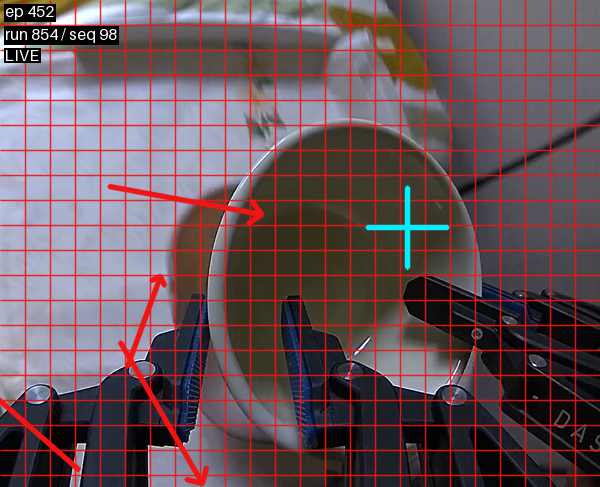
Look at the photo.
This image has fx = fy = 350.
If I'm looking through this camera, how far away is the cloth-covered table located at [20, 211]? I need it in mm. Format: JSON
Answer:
{"estimate_mm": 201}
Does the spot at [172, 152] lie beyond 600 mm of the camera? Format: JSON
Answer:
{"estimate": false}
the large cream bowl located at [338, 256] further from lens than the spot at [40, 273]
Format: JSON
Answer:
{"estimate": false}
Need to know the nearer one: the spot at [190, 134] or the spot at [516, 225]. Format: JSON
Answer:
{"estimate": "spot at [190, 134]"}
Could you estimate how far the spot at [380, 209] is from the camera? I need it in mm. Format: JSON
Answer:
{"estimate_mm": 157}
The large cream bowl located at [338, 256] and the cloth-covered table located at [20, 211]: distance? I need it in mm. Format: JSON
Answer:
{"estimate_mm": 232}
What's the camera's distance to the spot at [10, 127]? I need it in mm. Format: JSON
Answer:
{"estimate_mm": 206}
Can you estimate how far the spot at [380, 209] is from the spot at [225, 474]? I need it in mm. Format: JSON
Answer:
{"estimate_mm": 212}
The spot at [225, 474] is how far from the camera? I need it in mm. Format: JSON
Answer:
{"estimate_mm": 212}
